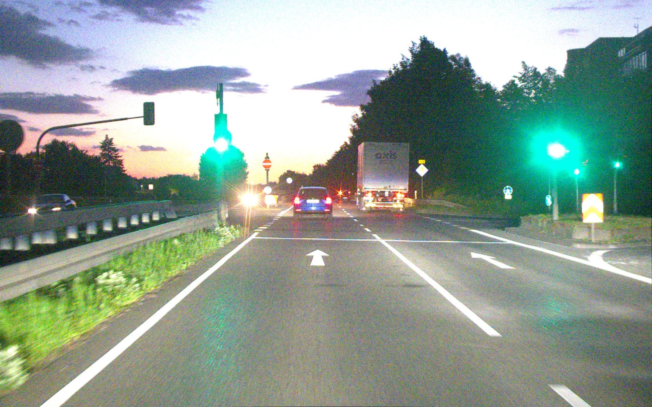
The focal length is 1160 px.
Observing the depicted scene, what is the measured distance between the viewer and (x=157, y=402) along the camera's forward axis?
8130 millimetres

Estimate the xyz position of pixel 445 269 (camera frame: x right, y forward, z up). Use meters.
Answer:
(2.17, 20.87, -1.25)

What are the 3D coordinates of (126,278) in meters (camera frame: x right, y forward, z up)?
(-2.44, 14.35, -0.98)

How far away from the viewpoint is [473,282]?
725 inches

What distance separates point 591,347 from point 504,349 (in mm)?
955

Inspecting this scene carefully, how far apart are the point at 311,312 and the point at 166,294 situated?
2563 mm

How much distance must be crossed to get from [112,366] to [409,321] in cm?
427

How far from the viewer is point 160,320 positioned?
1271 centimetres

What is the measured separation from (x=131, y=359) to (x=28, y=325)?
3.14 ft

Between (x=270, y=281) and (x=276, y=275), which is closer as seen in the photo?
(x=270, y=281)

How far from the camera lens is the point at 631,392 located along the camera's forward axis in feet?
28.6

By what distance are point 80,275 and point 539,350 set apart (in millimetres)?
5395

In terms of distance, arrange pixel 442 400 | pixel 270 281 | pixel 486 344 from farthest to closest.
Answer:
pixel 270 281 > pixel 486 344 > pixel 442 400

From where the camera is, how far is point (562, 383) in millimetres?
9118

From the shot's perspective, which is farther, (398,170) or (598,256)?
(398,170)

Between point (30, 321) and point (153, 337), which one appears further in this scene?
point (153, 337)

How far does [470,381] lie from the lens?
9031mm

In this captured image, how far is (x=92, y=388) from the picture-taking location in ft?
28.0

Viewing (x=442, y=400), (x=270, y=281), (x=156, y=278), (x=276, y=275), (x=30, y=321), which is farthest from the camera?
(x=276, y=275)

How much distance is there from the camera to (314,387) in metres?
8.78

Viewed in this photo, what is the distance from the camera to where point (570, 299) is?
1584cm

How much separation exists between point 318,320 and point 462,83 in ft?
210

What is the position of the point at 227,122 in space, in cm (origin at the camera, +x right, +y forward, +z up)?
(-287, 3462, 226)
